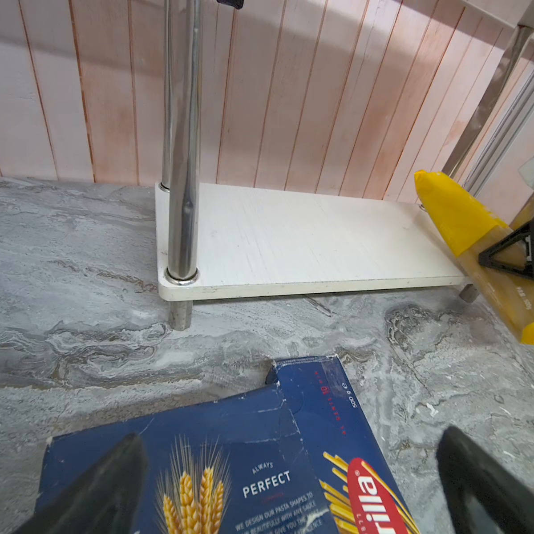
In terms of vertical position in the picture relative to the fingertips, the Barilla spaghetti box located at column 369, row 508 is further down.
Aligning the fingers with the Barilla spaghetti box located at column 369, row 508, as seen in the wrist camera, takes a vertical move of 13 centimetres down.
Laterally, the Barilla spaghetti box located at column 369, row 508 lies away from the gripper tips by 5 centimetres to the right.
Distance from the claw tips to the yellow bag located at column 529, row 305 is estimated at 37 centimetres.
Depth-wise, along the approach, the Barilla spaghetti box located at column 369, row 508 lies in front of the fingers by 5 centimetres.
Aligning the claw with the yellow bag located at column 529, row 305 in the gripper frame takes 28 centimetres to the right and 10 centimetres down.
